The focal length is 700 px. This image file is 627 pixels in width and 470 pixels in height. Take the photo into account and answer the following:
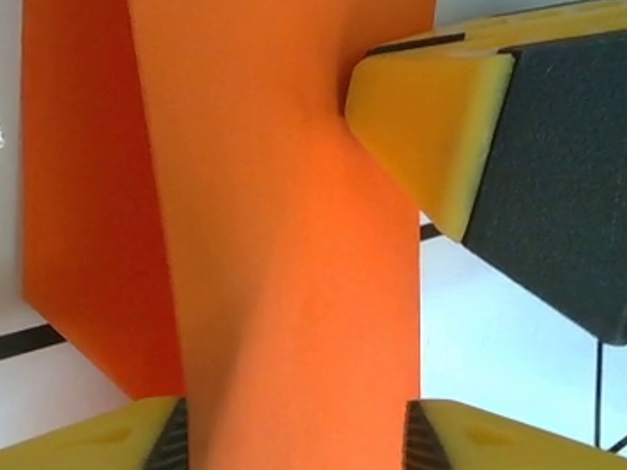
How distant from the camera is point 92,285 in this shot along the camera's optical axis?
0.375 feet

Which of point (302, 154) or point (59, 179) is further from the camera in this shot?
point (302, 154)

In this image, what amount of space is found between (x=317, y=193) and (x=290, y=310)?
2.3cm

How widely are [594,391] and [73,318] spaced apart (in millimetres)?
192

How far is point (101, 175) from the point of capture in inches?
4.39

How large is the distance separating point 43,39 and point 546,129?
0.273ft

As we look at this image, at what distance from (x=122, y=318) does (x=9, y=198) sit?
2.7cm

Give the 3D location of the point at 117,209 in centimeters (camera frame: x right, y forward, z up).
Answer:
(-3.2, 11.3, 0.4)

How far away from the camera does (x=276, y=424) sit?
0.139 m

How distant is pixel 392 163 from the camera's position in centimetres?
13.6

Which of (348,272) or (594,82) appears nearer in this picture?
(594,82)

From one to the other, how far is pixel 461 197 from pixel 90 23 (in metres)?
0.069

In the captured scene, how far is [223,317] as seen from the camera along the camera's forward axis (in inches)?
4.89

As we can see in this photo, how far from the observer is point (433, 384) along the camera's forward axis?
0.614ft

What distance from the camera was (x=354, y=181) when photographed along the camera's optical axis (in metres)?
0.146

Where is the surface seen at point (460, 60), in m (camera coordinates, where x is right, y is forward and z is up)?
(0.025, 0.120, 0.030)

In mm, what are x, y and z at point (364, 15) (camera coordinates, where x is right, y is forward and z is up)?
(10, 140, 45)

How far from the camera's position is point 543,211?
12.2cm

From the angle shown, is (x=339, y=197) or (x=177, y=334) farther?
(x=339, y=197)

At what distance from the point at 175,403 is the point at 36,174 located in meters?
0.046

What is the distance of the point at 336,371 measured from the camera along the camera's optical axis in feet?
0.496
